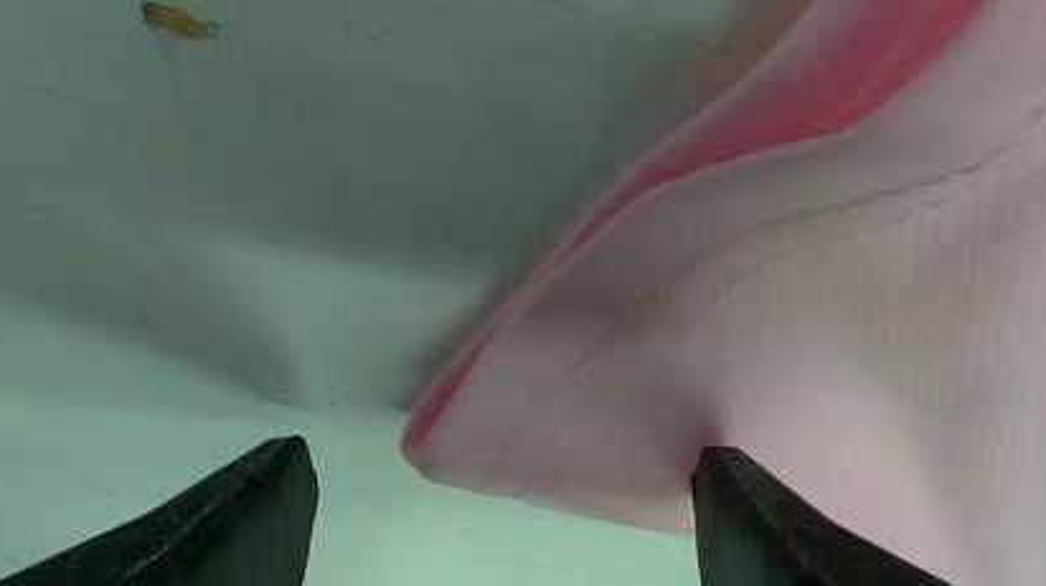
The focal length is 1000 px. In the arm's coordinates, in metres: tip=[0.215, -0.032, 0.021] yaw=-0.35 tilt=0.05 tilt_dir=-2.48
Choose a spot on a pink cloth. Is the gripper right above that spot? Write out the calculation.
Pink cloth: at (1001, 262)
Where the gripper would land: (501, 427)
Offset right in the picture ≈ 0.060 m
Offset up in the picture ≈ 0.042 m
Picture right, in the arm's axes = (cos(yaw), sin(yaw)) = (cos(-0.35), sin(-0.35)) = (0.939, -0.343)
Picture up, in the arm's axes = (-sin(yaw), cos(yaw)) = (0.343, 0.939)
Move = offset right × picture right + offset up × picture up = 0.060 × (0.939, -0.343) + 0.042 × (0.343, 0.939) = (0.071, 0.019) m
Target = tip + move = (0.215, -0.032) + (0.071, 0.019) = (0.286, -0.013) m
Distance to move = √(0.071² + 0.019²) = 0.073 m
Lined up (within 0.02 m)? 0.073 ≥ 0.02, so no
